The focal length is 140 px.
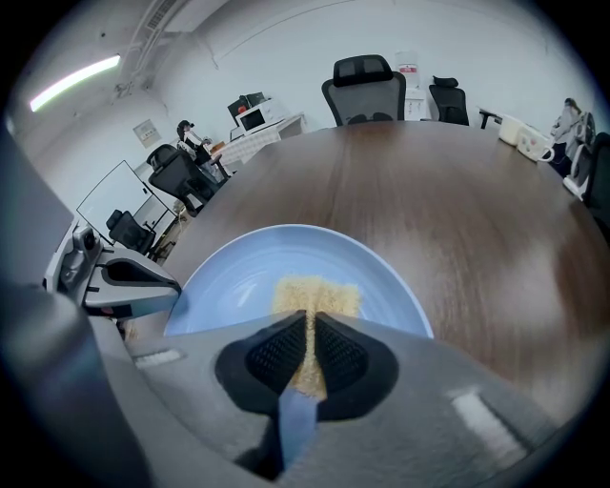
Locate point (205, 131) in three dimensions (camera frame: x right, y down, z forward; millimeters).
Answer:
(-2171, -2340, 2298)

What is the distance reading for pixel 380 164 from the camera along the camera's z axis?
0.25m

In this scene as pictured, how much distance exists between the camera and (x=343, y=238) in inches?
4.99

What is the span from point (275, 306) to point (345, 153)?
0.35 m

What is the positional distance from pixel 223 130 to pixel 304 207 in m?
3.40

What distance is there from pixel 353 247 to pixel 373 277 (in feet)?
0.10

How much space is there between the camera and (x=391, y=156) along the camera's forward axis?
10.05 inches

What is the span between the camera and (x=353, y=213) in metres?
0.19

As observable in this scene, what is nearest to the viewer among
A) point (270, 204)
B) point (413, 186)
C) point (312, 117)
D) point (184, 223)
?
point (413, 186)

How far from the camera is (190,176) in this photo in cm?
107.4

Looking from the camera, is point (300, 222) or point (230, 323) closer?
point (230, 323)

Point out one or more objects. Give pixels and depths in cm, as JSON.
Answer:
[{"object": "pale blue plate", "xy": [229, 272], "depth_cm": 16.6}]

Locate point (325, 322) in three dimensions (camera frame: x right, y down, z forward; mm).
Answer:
(13, 55, 88)

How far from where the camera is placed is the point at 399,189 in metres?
0.19

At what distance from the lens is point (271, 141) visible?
1389mm

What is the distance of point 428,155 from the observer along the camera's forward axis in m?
0.23

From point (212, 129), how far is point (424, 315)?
3.81 meters

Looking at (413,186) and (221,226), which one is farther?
(221,226)
